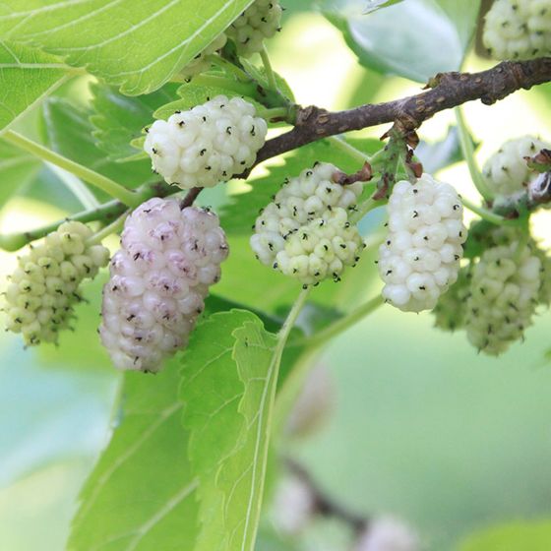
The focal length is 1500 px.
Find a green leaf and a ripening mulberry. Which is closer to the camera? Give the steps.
Green leaf: at (141, 475), depth ≈ 23.3 cm
Ripening mulberry: at (158, 282), depth ≈ 19.5 cm
Comparison: 19.5 < 23.3
Answer: ripening mulberry
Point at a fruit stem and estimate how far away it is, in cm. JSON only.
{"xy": [471, 157], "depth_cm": 22.5}
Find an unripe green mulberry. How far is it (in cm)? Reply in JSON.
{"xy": [421, 243], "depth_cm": 18.5}
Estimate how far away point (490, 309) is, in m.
0.21
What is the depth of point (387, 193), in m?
0.19
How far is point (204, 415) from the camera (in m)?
0.20
